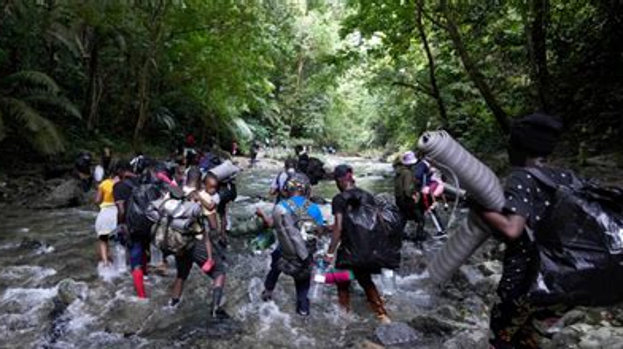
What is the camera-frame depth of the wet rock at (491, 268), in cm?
689.5
